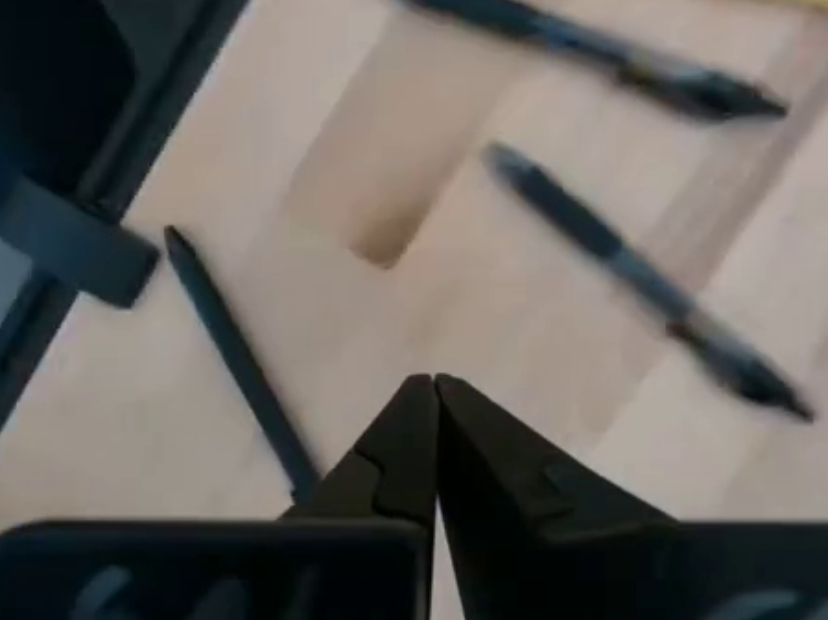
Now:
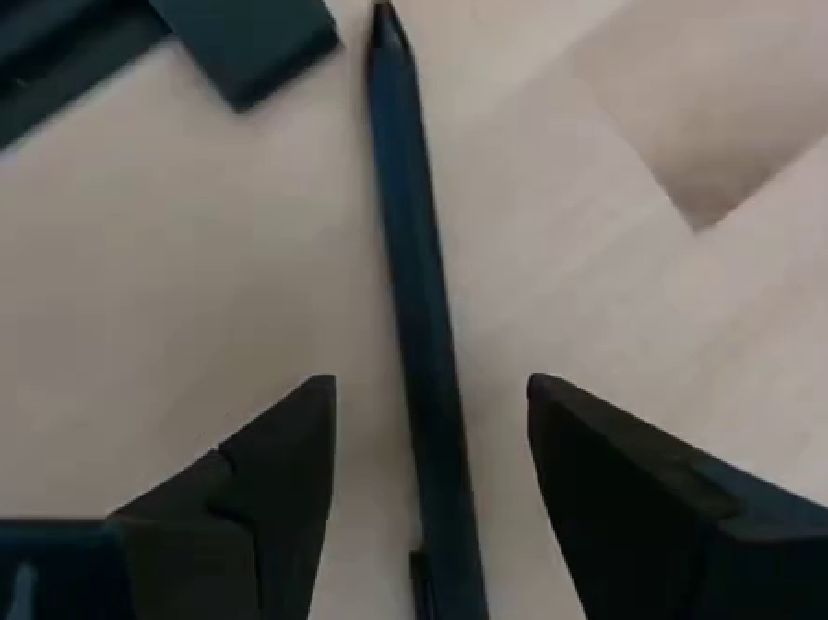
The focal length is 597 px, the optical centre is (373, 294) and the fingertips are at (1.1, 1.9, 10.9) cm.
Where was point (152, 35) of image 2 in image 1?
[74, 288]
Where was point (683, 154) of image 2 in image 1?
[364, 229]
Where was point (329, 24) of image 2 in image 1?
[149, 250]
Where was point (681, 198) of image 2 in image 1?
[372, 255]
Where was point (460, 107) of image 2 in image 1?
[231, 263]
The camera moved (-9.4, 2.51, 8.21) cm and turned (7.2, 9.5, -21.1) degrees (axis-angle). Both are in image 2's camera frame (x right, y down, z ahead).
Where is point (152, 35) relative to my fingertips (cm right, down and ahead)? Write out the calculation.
Same point in image 1: (74, 288)
Lens distortion: small
Without the rotation = (74, 288) rotated by (-7.2, -9.5, 21.1) degrees = (-47, 227)
Shift in x = -47 - 152 = -199 px
Pixels from centre = -47 - 373 = -420 px
Depth = (focal length × move right - pixels from centre × move ahead) / shift = (597 × (-9.4) - (-420) × 8.21) / (-199) = (-5611.8 - (-3448.2)) / (-199) = -2163.6 / (-199) = 10.9 cm
Right of the camera = (x - centre x) × depth / focal length = (152 - 373) × 10.9 / 597 = -4.0 cm
Down from the camera = (y - centre y) × depth / focal length = (35 - 294) × 10.9 / 597 = -4.7 cm
Offset = (right, down, depth) - fingertips = (-4.0, -4.7, 10.9) - (1.1, 1.9, 10.9) = (-5.1, -6.6, 0.0) cm
Would closing now pinch that exact spot? no
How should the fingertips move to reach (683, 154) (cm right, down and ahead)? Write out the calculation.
Same point in image 1: (364, 229)
Lens distortion: small
Without the rotation = (364, 229) rotated by (-7.2, -9.5, 21.1) degrees = (277, 285)
Shift in x = 277 - 683 = -406 px
Pixels from centre = 277 - 373 = -96 px
Depth = (focal length × move right - pixels from centre × move ahead) / shift = (597 × (-9.4) - (-96) × 8.21) / (-406) = (-5611.8 - (-788.16)) / (-406) = -4823.64 / (-406) = 11.9 cm
Right of the camera = (x - centre x) × depth / focal length = (683 - 373) × 11.9 / 597 = 6.2 cm
Down from the camera = (y - centre y) × depth / focal length = (154 - 294) × 11.9 / 597 = -2.8 cm
Offset = (right, down, depth) - fingertips = (6.2, -2.8, 11.9) - (1.1, 1.9, 10.9) = (5.1, -4.7, 1.0) cm
Would closing now pinch that exact spot? no
